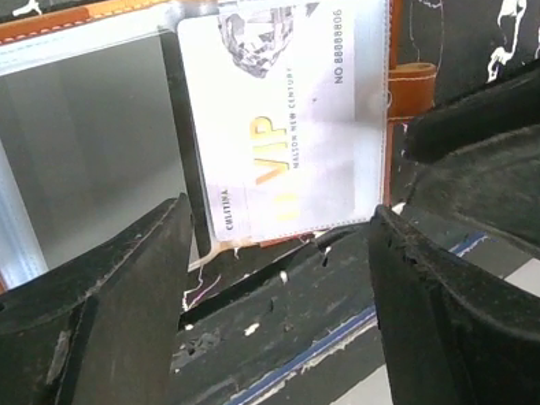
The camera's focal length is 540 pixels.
If the image were cropped to keep only x >= width / 2, would the part of the card holder seen at [29, 136] be cut out? Return JSON.
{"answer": "yes"}
If you counted objects on each side of the photo's vertical midline, which side's count, right or left, would leave out the card holder seen at [29, 136]? Return JSON.
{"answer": "right"}
